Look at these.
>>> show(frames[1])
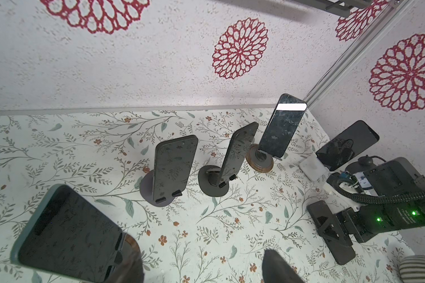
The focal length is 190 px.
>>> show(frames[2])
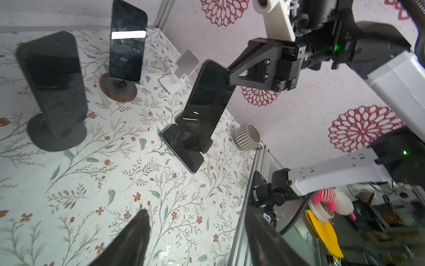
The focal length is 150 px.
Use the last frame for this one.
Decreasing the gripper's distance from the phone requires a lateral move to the left.
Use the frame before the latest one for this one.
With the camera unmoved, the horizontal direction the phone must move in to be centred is right.
